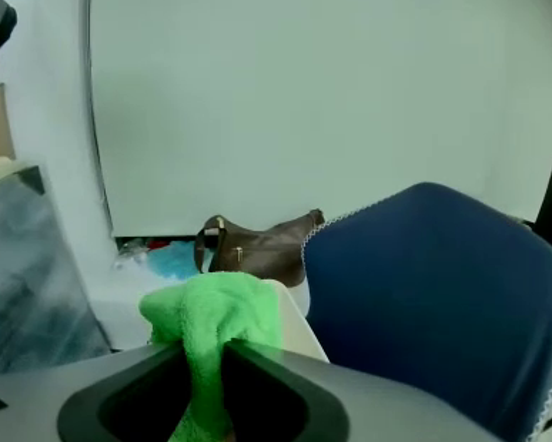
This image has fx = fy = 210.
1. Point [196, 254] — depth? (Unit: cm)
57.6 centimeters
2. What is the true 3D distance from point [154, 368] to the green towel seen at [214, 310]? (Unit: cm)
3.7 centimeters
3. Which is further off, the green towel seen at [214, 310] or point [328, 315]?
point [328, 315]
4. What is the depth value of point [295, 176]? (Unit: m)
0.677 meters
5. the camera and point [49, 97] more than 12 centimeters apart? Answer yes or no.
yes
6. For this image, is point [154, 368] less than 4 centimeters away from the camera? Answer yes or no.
no
